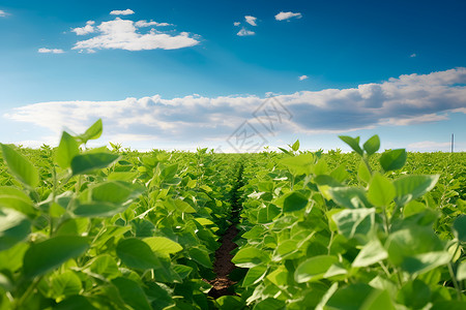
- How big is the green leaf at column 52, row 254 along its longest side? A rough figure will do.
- Approx. 100mm.
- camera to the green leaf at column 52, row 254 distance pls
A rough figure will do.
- Approx. 682mm.
